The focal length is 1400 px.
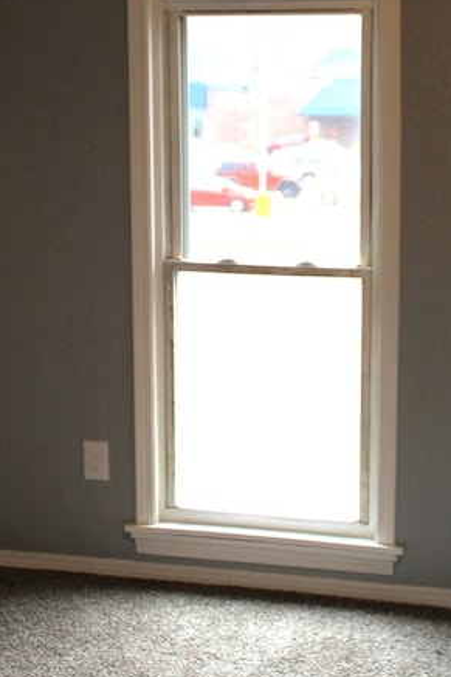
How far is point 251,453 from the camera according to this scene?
4130 millimetres

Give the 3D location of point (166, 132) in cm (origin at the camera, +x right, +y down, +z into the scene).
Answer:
(-17, -59, 397)

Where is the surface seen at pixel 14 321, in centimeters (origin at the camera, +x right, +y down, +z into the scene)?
(-62, -5, 413)

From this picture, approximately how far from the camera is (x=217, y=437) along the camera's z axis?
4150 mm

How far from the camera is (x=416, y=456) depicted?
12.9 ft

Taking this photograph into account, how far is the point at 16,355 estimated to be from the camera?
13.6 ft

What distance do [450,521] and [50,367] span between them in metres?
1.23

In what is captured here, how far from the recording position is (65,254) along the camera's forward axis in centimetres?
406

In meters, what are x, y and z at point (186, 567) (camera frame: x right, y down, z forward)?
(-0.11, 0.67, 4.15)

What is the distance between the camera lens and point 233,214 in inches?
158

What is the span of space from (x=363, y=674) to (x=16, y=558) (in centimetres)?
121

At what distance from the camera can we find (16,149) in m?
4.02

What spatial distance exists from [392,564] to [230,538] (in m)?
0.47

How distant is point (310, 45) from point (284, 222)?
1.64 ft

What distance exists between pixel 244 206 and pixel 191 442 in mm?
724

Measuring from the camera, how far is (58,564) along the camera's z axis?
167 inches

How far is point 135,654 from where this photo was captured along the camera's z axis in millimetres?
3689

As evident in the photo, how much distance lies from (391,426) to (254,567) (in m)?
0.59
